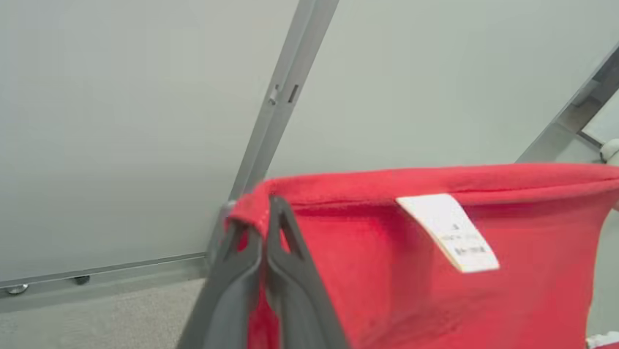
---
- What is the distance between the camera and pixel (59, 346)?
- 10.8 inches.
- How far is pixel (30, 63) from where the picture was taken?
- 14.8 inches.
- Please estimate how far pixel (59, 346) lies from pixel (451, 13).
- 30.4 inches.
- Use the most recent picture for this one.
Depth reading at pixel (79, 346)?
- 11.0 inches.
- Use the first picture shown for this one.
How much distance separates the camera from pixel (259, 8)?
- 19.3 inches.
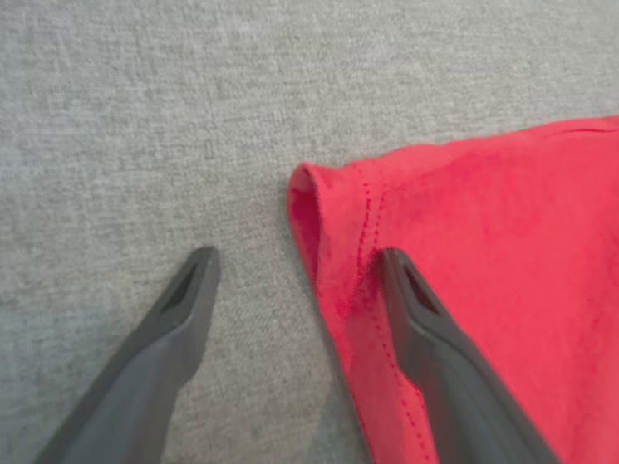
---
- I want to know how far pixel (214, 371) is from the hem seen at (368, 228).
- 2.0 inches.
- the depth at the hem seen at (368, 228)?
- 4.1 inches.
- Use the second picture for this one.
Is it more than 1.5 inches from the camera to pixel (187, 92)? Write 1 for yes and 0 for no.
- 1
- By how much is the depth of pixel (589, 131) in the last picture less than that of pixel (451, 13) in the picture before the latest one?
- 21.4 inches.
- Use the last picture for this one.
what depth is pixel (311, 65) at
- 4.4 inches.
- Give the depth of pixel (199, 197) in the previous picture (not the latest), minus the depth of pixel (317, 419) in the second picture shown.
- 22.3 inches.
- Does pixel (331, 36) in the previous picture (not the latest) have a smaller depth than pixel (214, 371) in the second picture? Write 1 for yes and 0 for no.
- 0
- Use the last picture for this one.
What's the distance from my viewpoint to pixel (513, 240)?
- 5.0 inches.
